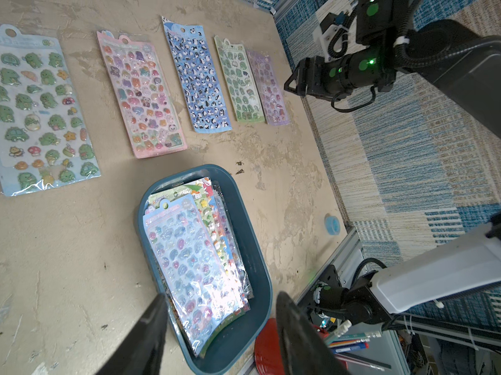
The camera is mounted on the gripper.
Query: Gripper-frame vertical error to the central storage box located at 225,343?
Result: 23.6 centimetres down.
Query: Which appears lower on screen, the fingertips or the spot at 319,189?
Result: The fingertips.
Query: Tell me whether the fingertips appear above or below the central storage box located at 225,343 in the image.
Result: Above.
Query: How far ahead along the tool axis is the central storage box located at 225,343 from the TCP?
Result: 10.5 centimetres forward.
